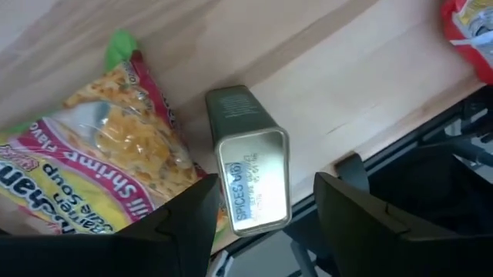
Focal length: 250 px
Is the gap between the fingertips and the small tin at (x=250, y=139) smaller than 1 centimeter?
no
